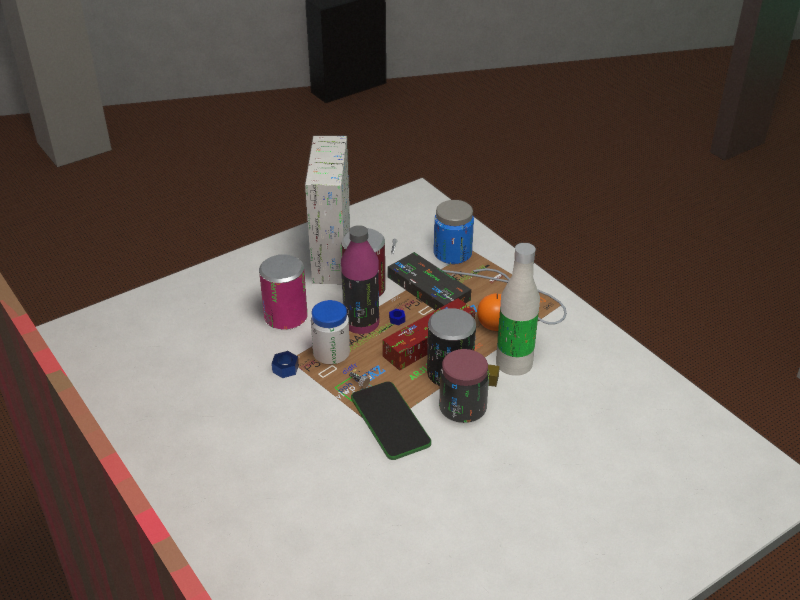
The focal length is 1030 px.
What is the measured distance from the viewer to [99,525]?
4.355 ft

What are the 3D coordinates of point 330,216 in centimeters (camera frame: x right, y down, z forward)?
(-11.7, -14.1, 173.2)

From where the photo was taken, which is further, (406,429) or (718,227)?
(718,227)

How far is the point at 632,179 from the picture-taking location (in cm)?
370.7

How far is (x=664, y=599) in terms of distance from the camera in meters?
1.323

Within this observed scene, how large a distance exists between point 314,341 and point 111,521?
1.678ft

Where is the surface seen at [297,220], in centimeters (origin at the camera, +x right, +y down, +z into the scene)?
(-35.1, -27.2, 351.0)

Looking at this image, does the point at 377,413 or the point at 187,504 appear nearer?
the point at 187,504

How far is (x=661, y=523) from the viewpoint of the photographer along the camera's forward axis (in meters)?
1.417

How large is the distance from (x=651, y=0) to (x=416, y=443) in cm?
333.4

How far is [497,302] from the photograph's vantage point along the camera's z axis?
169.6 cm

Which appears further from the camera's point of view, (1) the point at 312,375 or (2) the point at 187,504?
(1) the point at 312,375

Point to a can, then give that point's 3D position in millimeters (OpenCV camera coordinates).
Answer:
[448,338], at (73, 58, 1552)

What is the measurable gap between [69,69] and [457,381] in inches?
102.30

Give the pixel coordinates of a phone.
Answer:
(391, 420)

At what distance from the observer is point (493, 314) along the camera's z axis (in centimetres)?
169.0

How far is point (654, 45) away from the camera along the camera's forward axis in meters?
4.466

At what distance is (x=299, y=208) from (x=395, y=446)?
2.146 metres

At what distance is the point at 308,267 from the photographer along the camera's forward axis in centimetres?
186.4
